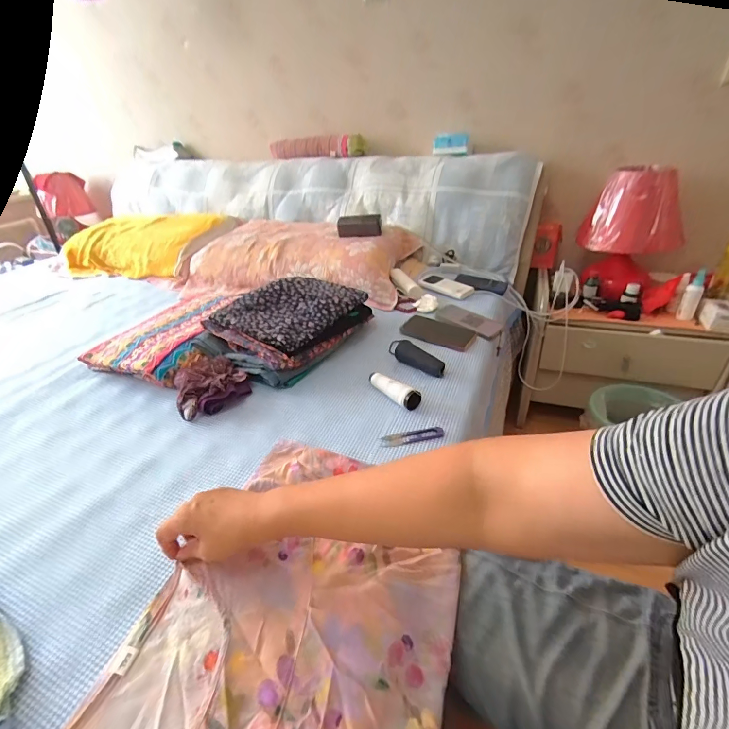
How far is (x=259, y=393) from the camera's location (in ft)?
2.297

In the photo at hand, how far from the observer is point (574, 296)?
45.26 inches

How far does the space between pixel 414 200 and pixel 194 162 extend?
981 mm

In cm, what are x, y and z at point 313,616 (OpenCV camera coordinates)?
(-5.1, 25.3, 37.9)

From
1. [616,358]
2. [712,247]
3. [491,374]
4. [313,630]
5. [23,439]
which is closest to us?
[313,630]

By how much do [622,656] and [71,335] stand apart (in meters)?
1.239

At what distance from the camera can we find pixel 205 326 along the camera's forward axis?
0.754m

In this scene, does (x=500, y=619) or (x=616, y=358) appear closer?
(x=500, y=619)

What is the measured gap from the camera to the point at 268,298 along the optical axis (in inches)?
32.08

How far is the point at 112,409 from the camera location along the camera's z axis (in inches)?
26.88

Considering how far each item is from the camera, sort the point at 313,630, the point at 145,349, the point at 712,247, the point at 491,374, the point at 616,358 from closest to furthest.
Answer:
the point at 313,630
the point at 145,349
the point at 491,374
the point at 616,358
the point at 712,247

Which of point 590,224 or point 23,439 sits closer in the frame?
point 23,439

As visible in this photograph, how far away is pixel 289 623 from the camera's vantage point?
37.6cm

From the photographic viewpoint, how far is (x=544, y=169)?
1.110m

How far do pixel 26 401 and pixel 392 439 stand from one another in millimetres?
680

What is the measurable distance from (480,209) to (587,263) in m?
0.591

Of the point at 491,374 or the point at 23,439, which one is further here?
the point at 491,374

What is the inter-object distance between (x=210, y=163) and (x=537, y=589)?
179.9 centimetres

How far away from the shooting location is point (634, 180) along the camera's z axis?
100.6 centimetres

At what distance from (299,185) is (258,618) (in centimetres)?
138.8

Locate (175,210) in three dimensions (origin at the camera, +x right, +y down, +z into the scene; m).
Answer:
(-0.784, -0.639, 1.561)

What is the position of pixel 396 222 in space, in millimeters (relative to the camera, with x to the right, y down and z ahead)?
(105, -468, 1247)

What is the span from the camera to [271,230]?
119.9cm
